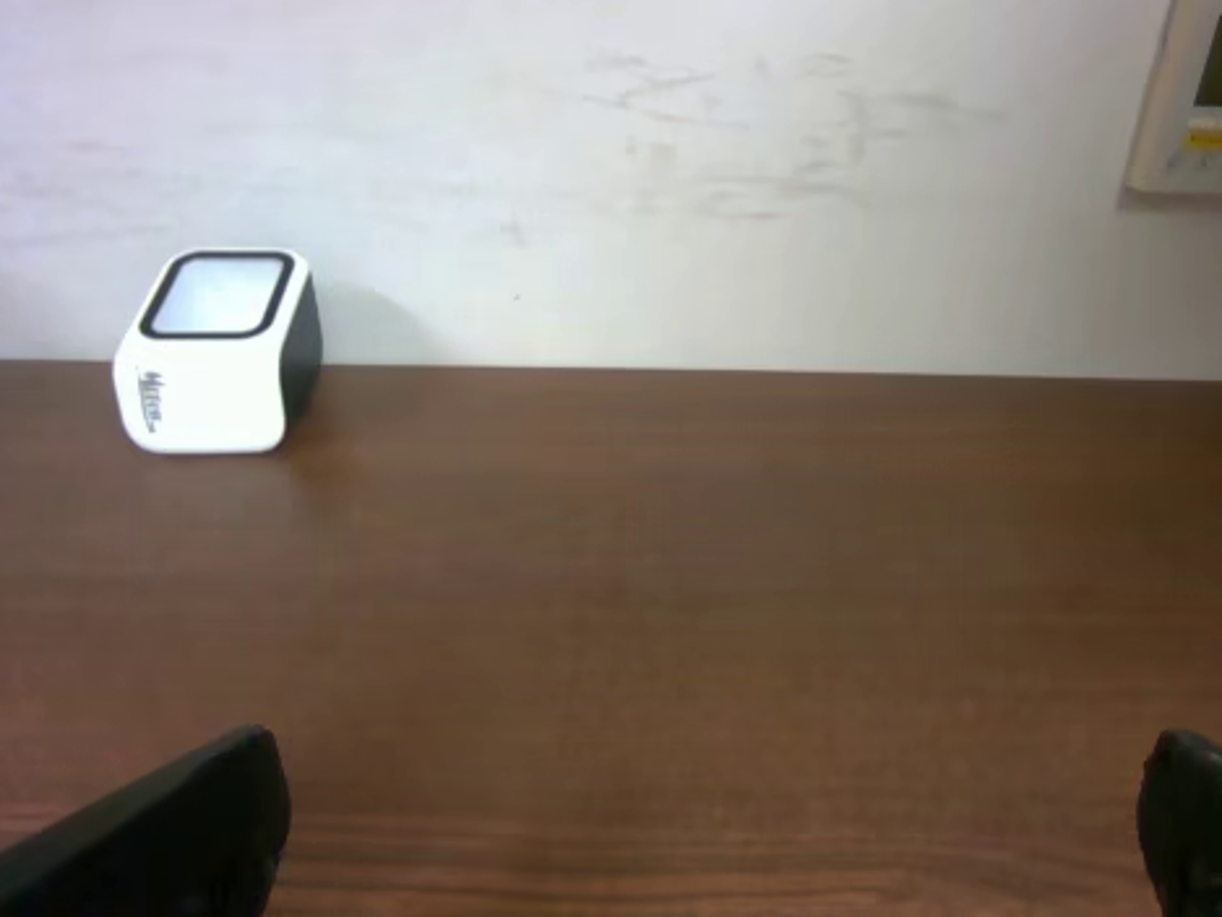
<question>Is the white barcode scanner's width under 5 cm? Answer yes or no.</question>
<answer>no</answer>
